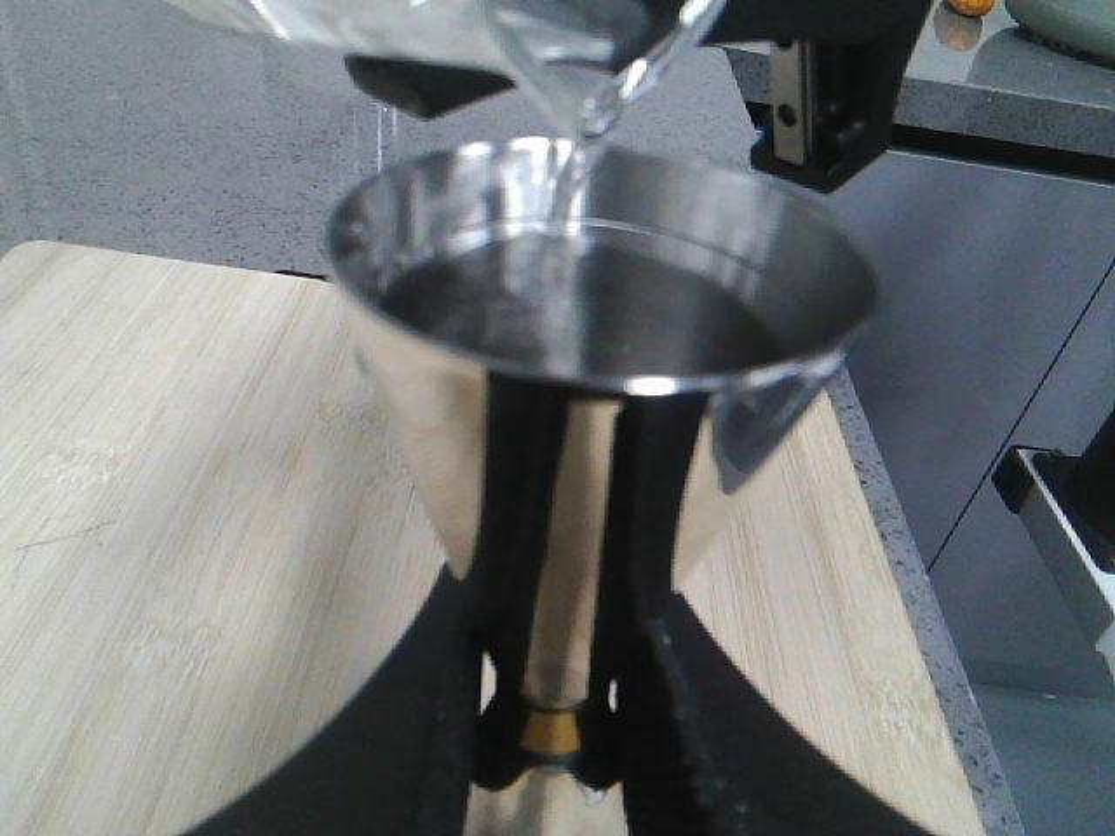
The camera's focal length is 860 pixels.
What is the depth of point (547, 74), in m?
0.09
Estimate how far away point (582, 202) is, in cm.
11.8
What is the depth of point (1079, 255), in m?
0.77
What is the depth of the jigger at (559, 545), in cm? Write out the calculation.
Real size ~ 7.8 cm
Opposite edges: (559, 141), (559, 770)
Size in pixels = 770 - 141 = 629 px
Depth = focal length * real size / size in pixels = 860 * 7.8 / 629 = 10.7 cm
